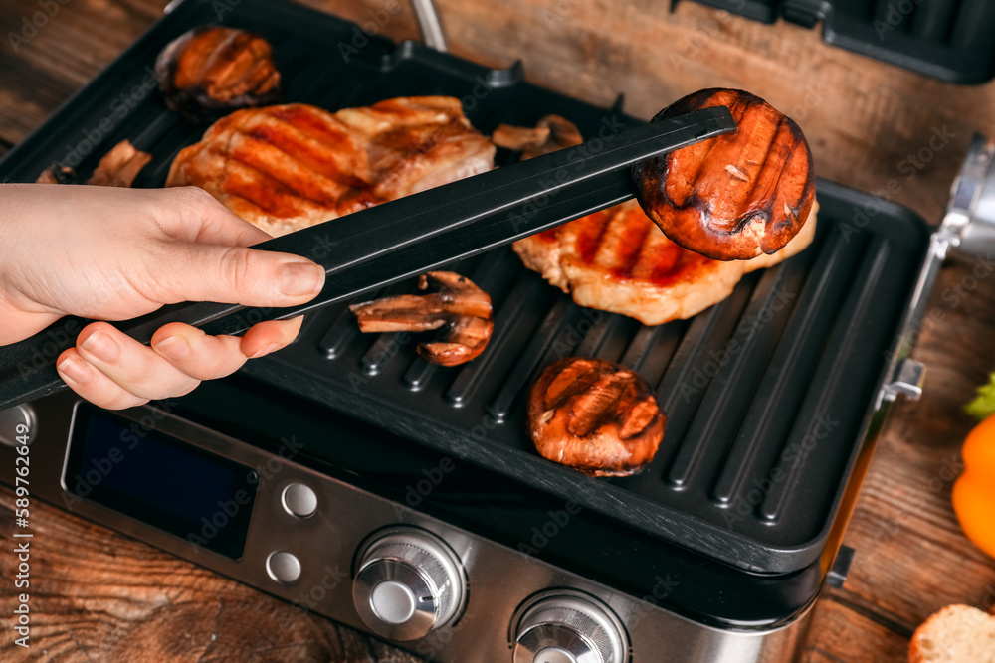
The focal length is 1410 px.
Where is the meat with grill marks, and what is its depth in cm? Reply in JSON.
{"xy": [330, 159], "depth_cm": 59.0}
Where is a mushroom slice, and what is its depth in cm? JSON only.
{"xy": [731, 181], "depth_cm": 48.8}
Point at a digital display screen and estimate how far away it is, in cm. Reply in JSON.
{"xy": [160, 480], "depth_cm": 53.6}
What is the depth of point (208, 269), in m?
0.465
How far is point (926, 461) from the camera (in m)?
0.619
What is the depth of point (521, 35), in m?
0.742
